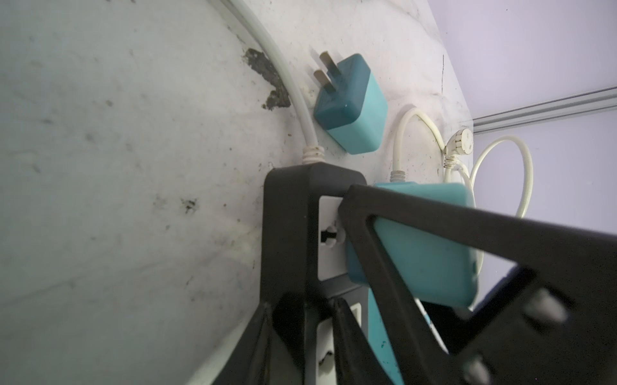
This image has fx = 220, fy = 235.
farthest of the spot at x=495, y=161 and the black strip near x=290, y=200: spot at x=495, y=161
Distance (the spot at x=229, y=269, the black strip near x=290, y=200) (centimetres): 4.0
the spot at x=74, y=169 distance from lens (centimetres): 6.5
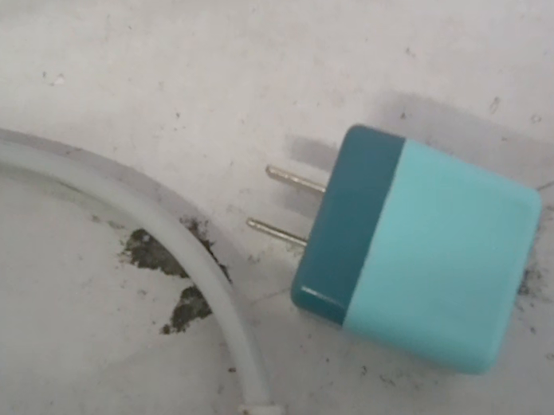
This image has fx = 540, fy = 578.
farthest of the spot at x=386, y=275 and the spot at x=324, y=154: spot at x=324, y=154
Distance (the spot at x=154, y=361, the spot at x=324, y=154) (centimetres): 6.8
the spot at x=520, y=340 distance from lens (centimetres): 12.8
